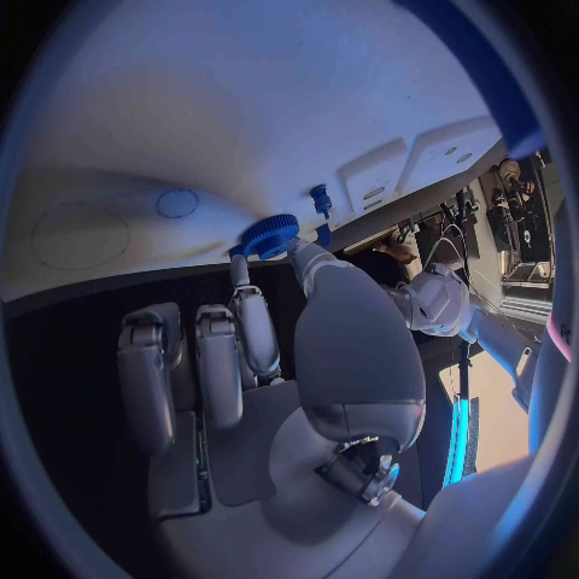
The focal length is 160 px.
the point at column 141, row 235 observed depth - 8 centimeters
distance camera to the point at column 369, row 165 - 9 centimeters
depth gap the point at column 364, row 191 vs the point at column 246, row 202 - 3 centimeters
shallower of the point at column 391, row 136 and the point at column 291, row 217 - the point at column 391, row 136
camera range to the point at column 340, row 138 - 7 centimeters
distance from the point at column 340, row 138 to the point at column 369, row 165 - 4 centimeters
the point at column 291, row 217 distance from the point at column 391, row 136 - 10 centimeters
